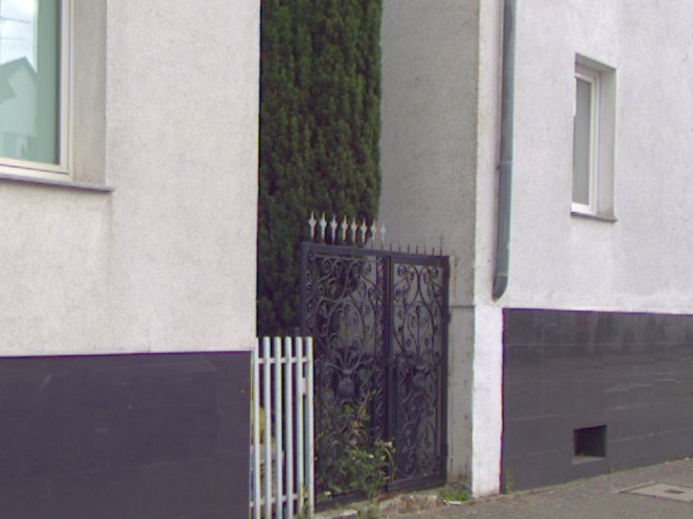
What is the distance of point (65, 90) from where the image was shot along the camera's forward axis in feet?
17.8

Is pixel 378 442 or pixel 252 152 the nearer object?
pixel 252 152

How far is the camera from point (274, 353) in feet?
25.6

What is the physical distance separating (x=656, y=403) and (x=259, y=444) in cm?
561

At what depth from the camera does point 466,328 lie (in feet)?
28.3

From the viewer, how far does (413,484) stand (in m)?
7.99

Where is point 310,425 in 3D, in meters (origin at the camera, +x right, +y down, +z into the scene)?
(-0.24, 1.05, 6.90)

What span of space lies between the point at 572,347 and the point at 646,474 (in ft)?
4.65

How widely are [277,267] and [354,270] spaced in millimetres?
1494

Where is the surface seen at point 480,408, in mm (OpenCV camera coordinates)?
(1018, 1144, 8556)

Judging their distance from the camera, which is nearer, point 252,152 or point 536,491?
point 252,152

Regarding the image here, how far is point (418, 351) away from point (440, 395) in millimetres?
490

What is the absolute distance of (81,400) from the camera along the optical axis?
509cm

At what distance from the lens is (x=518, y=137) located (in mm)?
9087

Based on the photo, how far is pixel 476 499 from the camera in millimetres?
8178

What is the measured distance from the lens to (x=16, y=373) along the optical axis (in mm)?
4774

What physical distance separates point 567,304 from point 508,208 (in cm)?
147

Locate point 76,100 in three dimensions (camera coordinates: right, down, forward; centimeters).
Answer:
(-144, -83, 547)

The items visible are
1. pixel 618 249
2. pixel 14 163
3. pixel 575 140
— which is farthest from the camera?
pixel 618 249

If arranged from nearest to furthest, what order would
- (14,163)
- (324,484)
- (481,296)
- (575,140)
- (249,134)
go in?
(14,163) → (324,484) → (249,134) → (481,296) → (575,140)

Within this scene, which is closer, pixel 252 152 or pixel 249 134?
pixel 252 152

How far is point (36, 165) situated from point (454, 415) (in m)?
4.46

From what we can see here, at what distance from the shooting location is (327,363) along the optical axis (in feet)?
25.9
